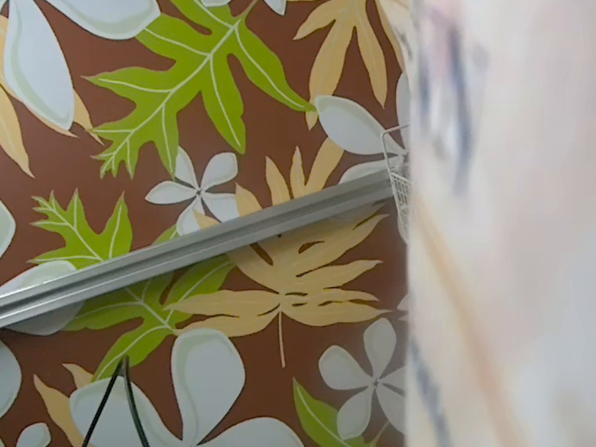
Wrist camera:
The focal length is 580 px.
The distance from the camera to point 76,433 is 69.5 centimetres.
From the viewpoint of this photo, point 314,31 is 69.2 centimetres away.
The z-distance from the camera to point 373,436 is 72.6 centimetres.
Point 91,237 sits 68.4 centimetres from the camera.
The distance from the camera to point 37,365 is 68.8 centimetres.
In the real scene, point 37,365 and point 373,436 are separated by 39.1 centimetres, point to point.
